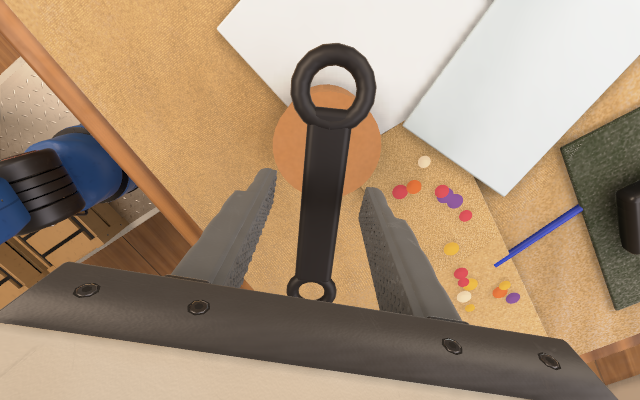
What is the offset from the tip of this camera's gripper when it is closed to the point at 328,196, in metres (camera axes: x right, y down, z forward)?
(0.006, 0.001, 0.000)

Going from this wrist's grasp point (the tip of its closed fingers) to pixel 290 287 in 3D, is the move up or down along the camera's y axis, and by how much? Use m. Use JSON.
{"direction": "down", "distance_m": 0.071}

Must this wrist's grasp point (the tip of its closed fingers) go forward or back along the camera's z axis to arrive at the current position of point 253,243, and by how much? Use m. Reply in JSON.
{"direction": "back", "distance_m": 0.067}

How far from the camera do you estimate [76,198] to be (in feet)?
2.11

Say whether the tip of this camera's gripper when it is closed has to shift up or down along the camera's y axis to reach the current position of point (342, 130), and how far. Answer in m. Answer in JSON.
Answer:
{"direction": "up", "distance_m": 0.039}

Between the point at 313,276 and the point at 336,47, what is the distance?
0.509 ft

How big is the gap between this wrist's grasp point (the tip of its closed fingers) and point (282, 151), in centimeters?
12.3

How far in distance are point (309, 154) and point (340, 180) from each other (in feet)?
0.09

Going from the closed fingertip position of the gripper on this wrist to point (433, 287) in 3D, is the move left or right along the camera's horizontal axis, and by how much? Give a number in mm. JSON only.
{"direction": "right", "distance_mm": 41}

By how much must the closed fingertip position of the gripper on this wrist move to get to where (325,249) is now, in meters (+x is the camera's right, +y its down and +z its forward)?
(0.005, 0.039, 0.016)

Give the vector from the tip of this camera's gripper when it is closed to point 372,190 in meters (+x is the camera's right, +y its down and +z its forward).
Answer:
(0.034, -0.003, -0.009)

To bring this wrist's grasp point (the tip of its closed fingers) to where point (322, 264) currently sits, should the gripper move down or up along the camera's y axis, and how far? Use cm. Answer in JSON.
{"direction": "down", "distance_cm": 5.1}

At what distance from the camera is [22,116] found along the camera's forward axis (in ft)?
2.92

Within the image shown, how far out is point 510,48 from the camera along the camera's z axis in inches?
14.14

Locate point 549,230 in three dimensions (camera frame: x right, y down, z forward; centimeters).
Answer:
(33.6, 4.5, 45.5)

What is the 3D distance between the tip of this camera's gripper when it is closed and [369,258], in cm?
6.2

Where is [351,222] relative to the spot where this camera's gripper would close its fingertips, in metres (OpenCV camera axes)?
(0.048, 0.037, 0.255)

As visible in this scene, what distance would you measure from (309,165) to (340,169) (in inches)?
0.79

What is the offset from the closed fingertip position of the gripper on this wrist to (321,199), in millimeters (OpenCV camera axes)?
(2, 3, 1)

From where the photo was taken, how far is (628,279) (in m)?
0.48
